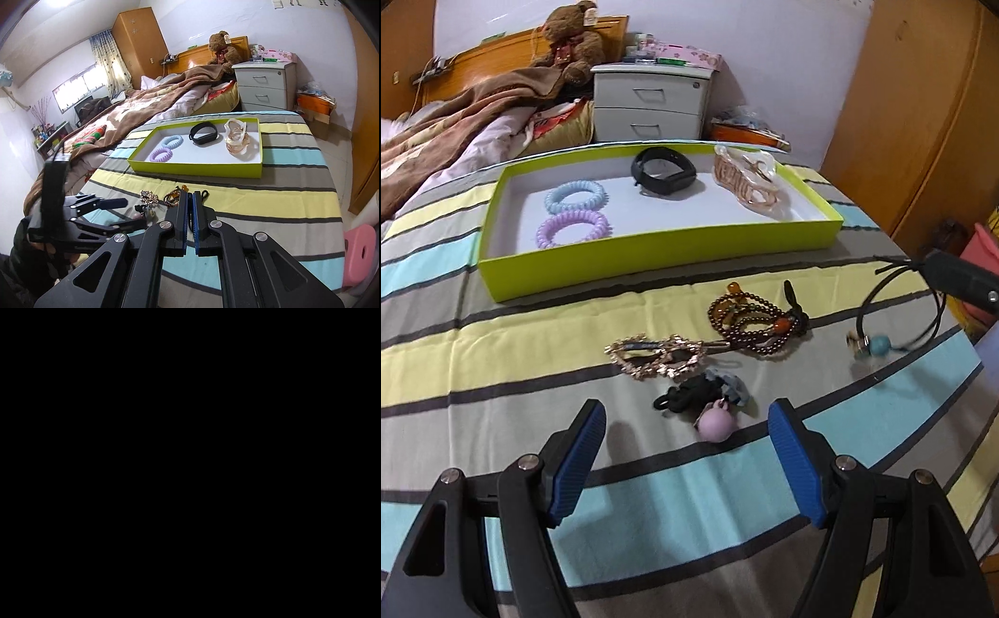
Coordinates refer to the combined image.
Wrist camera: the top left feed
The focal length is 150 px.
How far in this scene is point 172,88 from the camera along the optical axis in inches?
45.76

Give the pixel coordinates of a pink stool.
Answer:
[360, 256]

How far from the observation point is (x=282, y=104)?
0.777 meters

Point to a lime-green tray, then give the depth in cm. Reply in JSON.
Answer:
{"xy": [194, 172], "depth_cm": 25.3}

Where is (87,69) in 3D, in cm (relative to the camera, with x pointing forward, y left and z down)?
(187.3, 191.9, -170.7)

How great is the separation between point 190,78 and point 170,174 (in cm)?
100.2

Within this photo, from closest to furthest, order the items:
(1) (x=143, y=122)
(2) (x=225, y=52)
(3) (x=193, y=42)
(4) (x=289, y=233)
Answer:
1. (4) (x=289, y=233)
2. (1) (x=143, y=122)
3. (2) (x=225, y=52)
4. (3) (x=193, y=42)

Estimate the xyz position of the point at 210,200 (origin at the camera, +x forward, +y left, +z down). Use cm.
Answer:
(21.2, -3.3, 6.3)

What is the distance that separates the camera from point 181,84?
109.0 centimetres

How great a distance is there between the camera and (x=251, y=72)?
80.7cm

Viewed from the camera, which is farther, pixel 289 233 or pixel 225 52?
pixel 225 52

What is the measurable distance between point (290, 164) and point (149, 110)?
86.1 cm

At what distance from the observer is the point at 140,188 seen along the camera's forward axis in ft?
0.919

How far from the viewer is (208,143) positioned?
0.323 meters

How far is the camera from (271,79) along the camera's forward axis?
732 mm

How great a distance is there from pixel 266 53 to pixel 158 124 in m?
1.105

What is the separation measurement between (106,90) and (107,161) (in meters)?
2.604

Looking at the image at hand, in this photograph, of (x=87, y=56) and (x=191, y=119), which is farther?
(x=87, y=56)

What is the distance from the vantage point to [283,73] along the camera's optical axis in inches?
25.04
